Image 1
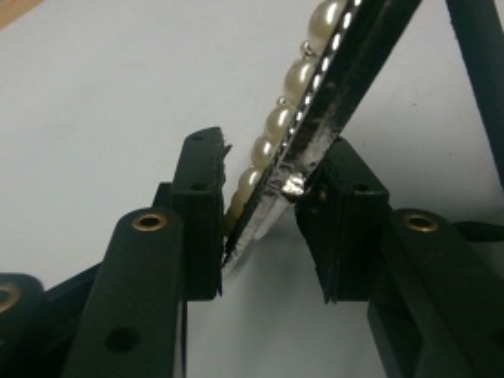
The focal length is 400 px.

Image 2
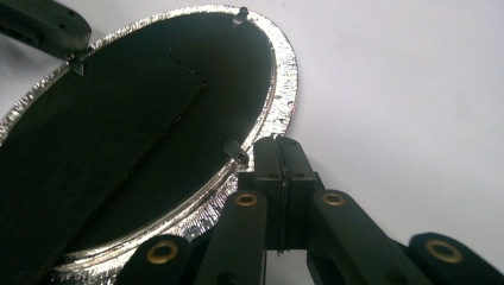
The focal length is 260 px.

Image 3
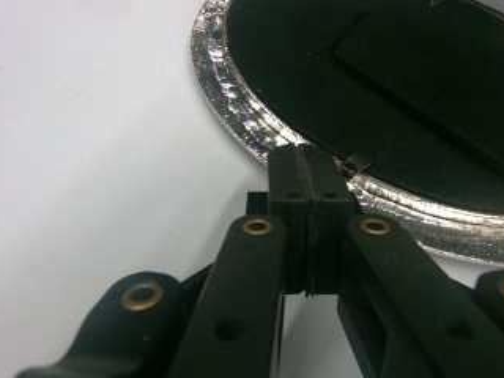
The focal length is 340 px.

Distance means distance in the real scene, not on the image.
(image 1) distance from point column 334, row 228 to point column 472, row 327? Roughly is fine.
3 centimeters
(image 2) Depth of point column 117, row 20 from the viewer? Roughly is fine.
17 centimeters
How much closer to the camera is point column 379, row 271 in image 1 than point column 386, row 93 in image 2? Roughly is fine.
5 centimeters
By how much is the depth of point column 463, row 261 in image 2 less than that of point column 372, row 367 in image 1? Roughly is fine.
8 centimeters
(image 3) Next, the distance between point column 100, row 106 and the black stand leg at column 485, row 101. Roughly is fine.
13 centimeters
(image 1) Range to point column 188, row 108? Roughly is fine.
21 centimeters
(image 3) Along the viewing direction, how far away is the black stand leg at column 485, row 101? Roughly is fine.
10 centimeters
